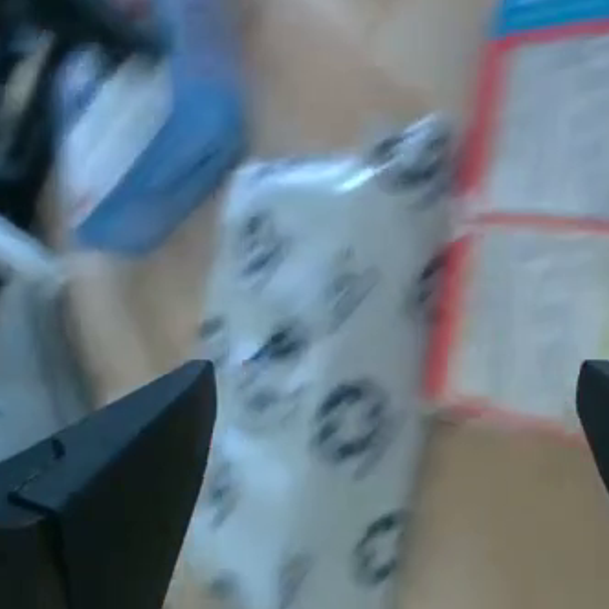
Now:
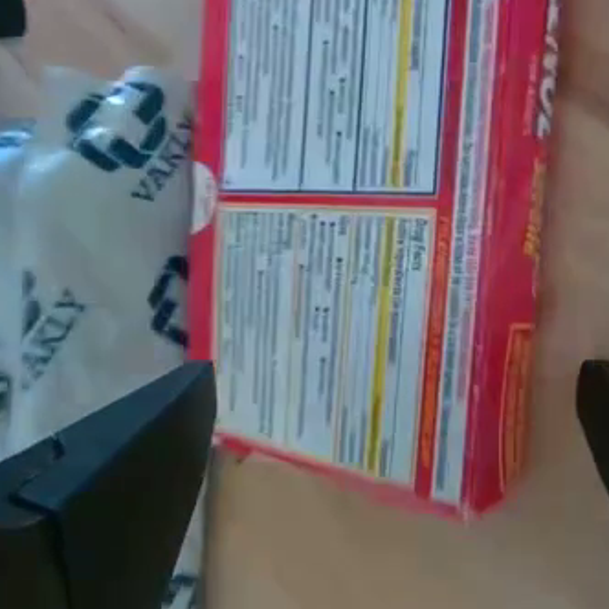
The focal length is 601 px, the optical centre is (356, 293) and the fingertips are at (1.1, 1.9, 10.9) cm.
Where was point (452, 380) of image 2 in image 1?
out of view
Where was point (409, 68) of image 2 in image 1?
out of view
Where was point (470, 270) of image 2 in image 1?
out of view
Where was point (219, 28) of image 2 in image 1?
[492, 94]
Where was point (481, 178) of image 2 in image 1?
out of view
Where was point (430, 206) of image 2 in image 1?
out of view
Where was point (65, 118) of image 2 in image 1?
[370, 153]
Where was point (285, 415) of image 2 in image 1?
[515, 385]
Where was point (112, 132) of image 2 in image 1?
[407, 165]
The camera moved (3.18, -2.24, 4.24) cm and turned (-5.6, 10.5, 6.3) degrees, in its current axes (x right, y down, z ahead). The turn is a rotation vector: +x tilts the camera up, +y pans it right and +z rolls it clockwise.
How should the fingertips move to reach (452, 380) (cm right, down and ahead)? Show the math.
Same point in image 1: out of view, so can't triangulate
Depth by eye ≈ 10.8 cm
Right of the camera = (x − centre x) × depth ÷ focal length = (452 − 356) × 10.8 ÷ 601 = 1.7 cm
Down from the camera = (y − centre y) × depth ÷ focal length = (380 − 293) × 10.8 ÷ 601 = 1.6 cm
Offset = (right, down, depth) − fingertips = (1.7, 1.6, 10.8) − (1.1, 1.9, 10.9) = (0.6, -0.3, -0.1) cm
Would the fingertips close on that exact spot? yes
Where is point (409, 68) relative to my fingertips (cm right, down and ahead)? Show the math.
Same point in image 1: out of view, so can't triangulate
Depth by eye ≈ 10.8 cm
Right of the camera = (x − centre x) × depth ÷ focal length = (409 − 356) × 10.8 ÷ 601 = 1.0 cm
Down from the camera = (y − centre y) × depth ÷ focal length = (68 − 293) × 10.8 ÷ 601 = -4.0 cm
Offset = (right, down, depth) − fingertips = (1.0, -4.0, 10.8) − (1.1, 1.9, 10.9) = (-0.1, -5.9, -0.1) cm
Would the fingertips close on that exact spot? no
